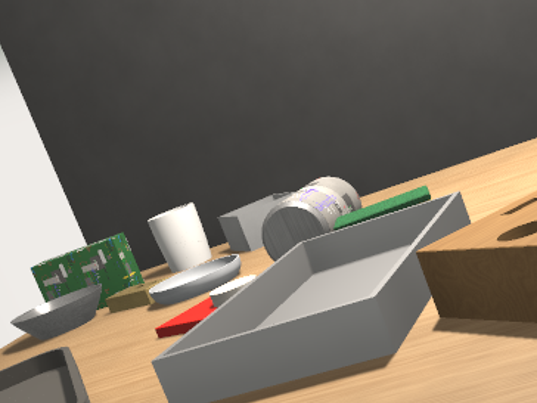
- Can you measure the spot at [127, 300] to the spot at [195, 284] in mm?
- 130 mm
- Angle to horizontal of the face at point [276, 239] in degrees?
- 90°
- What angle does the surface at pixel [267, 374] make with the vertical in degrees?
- 0°
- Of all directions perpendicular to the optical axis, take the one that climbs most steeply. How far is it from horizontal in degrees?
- 85°
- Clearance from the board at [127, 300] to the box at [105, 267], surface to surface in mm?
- 27 mm
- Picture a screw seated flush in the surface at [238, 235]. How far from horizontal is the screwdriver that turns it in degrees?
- 1°
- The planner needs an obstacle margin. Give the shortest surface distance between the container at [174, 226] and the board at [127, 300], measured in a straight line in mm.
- 112 mm
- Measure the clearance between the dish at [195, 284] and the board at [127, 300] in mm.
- 8 mm
